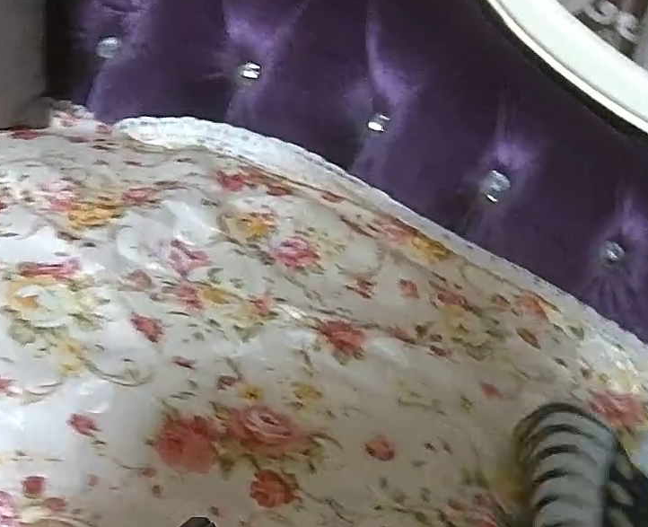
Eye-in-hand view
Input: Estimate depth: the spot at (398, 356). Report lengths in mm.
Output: approximately 298 millimetres
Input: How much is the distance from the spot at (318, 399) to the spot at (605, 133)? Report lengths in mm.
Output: approximately 281 millimetres
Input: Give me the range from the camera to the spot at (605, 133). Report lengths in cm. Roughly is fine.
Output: approximately 41 centimetres
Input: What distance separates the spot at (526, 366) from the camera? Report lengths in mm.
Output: approximately 335 millimetres
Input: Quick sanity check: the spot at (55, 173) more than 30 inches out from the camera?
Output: no
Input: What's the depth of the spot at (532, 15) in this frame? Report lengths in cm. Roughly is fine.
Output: approximately 43 centimetres
